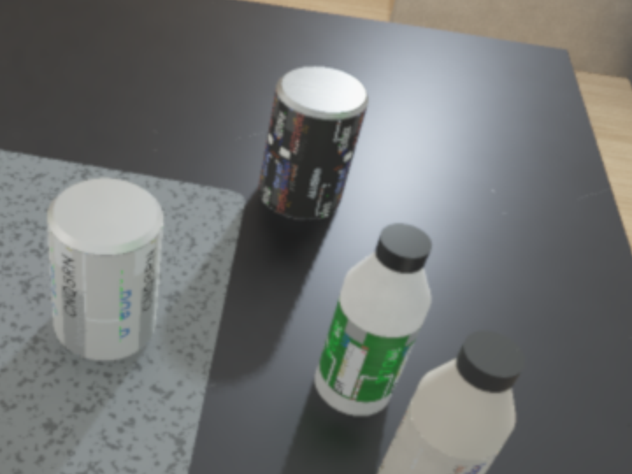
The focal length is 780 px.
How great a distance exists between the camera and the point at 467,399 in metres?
0.412

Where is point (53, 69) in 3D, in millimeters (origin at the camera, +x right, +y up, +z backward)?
(-277, 179, -794)

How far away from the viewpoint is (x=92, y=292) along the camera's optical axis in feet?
1.558

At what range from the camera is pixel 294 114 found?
0.616 metres

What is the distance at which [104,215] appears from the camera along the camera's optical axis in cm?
47.5

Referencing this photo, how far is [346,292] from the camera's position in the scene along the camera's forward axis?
48.8cm

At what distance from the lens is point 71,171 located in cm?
67.4

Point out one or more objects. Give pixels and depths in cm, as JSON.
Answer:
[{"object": "bottle", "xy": [376, 322], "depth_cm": 47.8}, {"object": "can", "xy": [311, 143], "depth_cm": 62.5}]

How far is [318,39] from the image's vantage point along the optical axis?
93.5cm

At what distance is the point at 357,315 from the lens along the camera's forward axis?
0.483 metres
